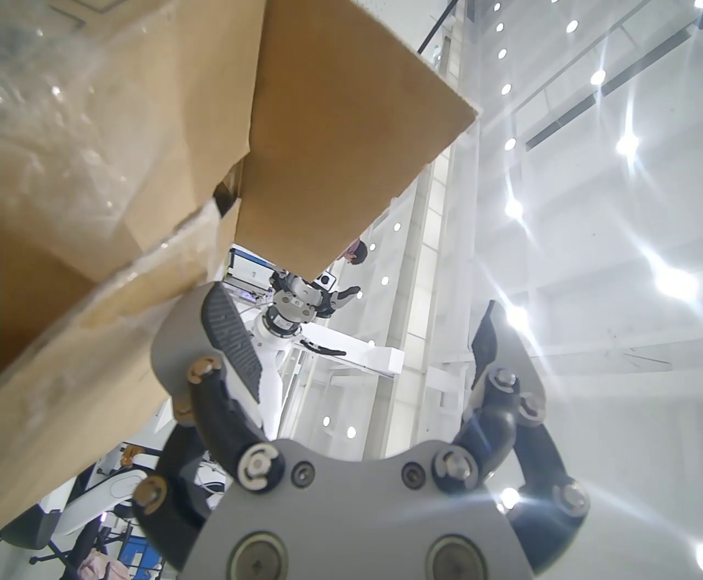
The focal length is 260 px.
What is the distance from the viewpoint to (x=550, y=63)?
625.5 cm

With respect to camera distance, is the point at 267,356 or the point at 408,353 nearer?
the point at 267,356

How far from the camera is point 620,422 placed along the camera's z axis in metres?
3.30

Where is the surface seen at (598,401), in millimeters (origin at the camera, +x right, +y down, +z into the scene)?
(3524, 1641, 3626)

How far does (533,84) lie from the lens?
21.683ft

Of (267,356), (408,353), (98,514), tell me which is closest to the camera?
(267,356)

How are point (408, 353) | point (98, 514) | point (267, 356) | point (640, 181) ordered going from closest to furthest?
point (267, 356), point (98, 514), point (640, 181), point (408, 353)

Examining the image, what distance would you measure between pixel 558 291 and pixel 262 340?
5.94m

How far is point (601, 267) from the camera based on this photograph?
4329 mm

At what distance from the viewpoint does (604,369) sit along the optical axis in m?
3.69

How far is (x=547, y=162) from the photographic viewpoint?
19.270ft

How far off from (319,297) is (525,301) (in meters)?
6.14

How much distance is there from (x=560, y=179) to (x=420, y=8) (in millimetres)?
5675

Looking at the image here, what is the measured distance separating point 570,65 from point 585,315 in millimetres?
6175

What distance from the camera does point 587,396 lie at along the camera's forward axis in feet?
12.37

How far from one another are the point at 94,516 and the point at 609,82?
9453 millimetres

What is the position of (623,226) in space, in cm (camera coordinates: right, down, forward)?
(451.2, -109.1, 417.5)

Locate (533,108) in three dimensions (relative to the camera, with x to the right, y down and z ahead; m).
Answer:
(4.606, -4.805, 6.586)

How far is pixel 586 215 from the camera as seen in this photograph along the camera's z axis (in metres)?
4.79

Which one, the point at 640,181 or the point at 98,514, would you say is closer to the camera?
the point at 98,514

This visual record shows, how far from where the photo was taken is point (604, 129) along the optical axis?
4.81 meters

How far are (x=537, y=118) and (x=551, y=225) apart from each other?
3.25m
